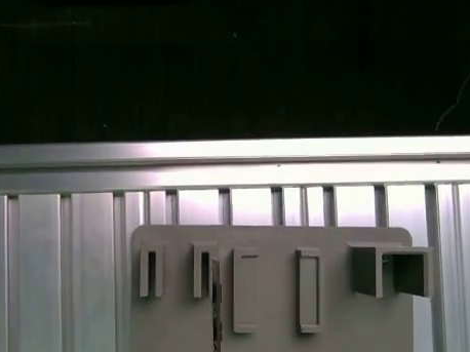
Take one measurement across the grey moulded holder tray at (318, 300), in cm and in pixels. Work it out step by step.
Real span ~ 20.6 cm
Edges: (131, 337), (411, 340)
Apparent span = sqrt((411 - 131)**2 + (340 - 337)**2) = 280 px
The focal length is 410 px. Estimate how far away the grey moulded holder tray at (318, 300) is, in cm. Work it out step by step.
Depth = focal length * real span / apparent span = 410 * 20.6 / 280 = 30.2 cm
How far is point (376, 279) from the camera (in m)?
0.261
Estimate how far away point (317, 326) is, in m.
0.286
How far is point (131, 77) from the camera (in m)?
1.103
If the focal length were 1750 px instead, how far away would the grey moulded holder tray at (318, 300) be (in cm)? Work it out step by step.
Depth = focal length * real span / apparent span = 1750 * 20.6 / 280 = 128.8 cm
